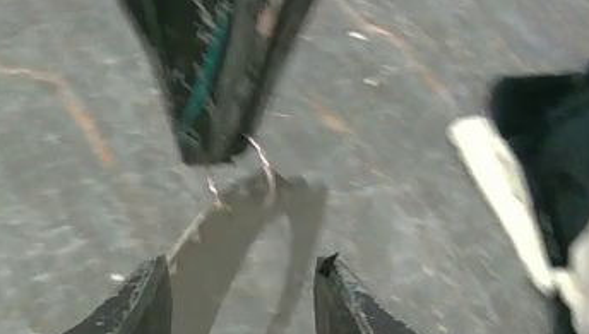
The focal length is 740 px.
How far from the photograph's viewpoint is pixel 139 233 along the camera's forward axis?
454 millimetres

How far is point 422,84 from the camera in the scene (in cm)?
59.3

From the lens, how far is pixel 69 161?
46.9 centimetres

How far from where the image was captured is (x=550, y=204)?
50.7 centimetres

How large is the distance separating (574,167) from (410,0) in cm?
22.6

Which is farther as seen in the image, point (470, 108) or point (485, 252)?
point (470, 108)

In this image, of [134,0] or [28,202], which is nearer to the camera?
[134,0]

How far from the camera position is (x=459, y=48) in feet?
2.06

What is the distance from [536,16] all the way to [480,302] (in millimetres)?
307

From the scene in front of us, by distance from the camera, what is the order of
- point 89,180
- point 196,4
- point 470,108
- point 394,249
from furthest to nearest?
point 470,108 → point 394,249 → point 89,180 → point 196,4

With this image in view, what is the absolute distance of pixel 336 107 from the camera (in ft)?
1.82

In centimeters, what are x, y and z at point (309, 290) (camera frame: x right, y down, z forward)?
(0.8, 7.8, 46.6)

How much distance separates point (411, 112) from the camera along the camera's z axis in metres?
0.57

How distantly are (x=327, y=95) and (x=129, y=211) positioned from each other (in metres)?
0.18

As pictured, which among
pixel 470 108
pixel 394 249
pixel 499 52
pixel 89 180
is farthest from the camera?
pixel 499 52

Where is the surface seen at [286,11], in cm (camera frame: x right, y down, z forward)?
(-0.2, -3.1, 15.0)

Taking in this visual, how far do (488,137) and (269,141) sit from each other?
0.16 metres

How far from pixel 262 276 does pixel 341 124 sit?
143 mm

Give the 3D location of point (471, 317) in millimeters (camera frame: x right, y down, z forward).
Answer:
(114, 98, 484)

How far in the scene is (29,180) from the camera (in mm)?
453

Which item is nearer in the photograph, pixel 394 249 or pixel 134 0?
pixel 134 0

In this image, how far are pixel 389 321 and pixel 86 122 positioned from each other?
1.357 ft

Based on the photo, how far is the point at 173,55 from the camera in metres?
0.16
